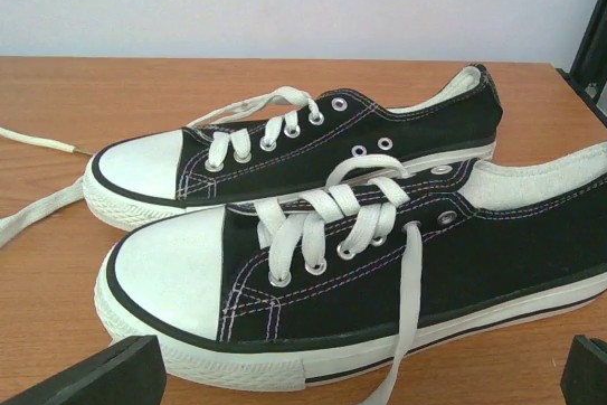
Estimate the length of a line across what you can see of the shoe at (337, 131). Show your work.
Physical size ~ 24.9 cm
Endpoints: (84, 184), (498, 99)
Apparent size = sqrt((498 - 84)**2 + (184 - 99)**2) = 423 px
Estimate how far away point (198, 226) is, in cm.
19.6
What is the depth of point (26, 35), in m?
0.411
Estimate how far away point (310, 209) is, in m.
0.198
